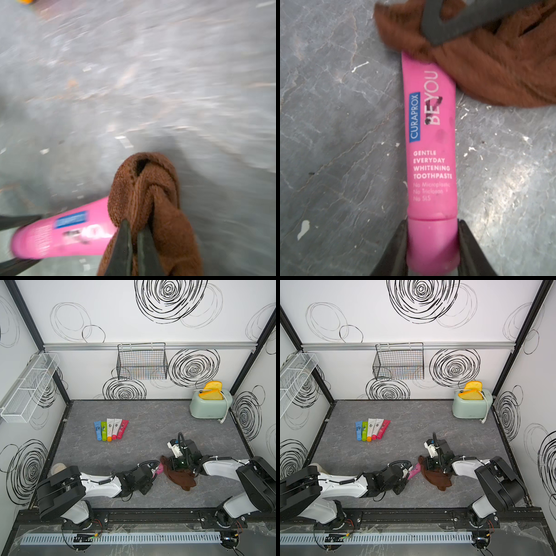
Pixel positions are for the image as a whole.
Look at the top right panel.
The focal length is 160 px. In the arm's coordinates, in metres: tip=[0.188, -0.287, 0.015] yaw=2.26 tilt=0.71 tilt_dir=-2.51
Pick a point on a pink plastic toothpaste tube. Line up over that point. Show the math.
Pink plastic toothpaste tube: at (431, 155)
Going straight down, the gripper lands at: (432, 226)
Gap right in the image ~ -0.001 m
Gap up in the image ~ 0.038 m
Image right, in the arm's axes = (cos(yaw), sin(yaw)) = (cos(2.26), sin(2.26)) = (-0.636, 0.772)
Image up, in the arm's axes = (-sin(yaw), cos(yaw)) = (-0.772, -0.636)
Move = gap right * image right + gap up * image up = -0.001 * (-0.636, 0.772) + 0.038 * (-0.772, -0.636) = (-0.029, -0.025) m
New position = tip + move = (0.188, -0.287) + (-0.029, -0.025) = (0.159, -0.312) m
Distance to move = sqrt((-0.029)**2 + (-0.025)**2) = 0.038 m
Lined up before moving (within 0.02 m)? 0.038 >= 0.02, so no
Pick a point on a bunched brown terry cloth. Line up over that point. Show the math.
Bunched brown terry cloth: at (535, 67)
Going straight down, the gripper lands at: (432, 226)
Gap right in the image ~ 0.080 m
Gap up in the image ~ 0.104 m
Image right, in the arm's axes = (cos(yaw), sin(yaw)) = (cos(2.26), sin(2.26)) = (-0.636, 0.772)
Image up, in the arm's axes = (-sin(yaw), cos(yaw)) = (-0.772, -0.636)
Move = gap right * image right + gap up * image up = 0.080 * (-0.636, 0.772) + 0.104 * (-0.772, -0.636) = (-0.131, -0.004) m
New position = tip + move = (0.188, -0.287) + (-0.131, -0.004) = (0.057, -0.291) m
Distance to move = sqrt((-0.131)**2 + (-0.004)**2) = 0.131 m
Lined up before moving (within 0.02 m)? 0.131 >= 0.02, so no
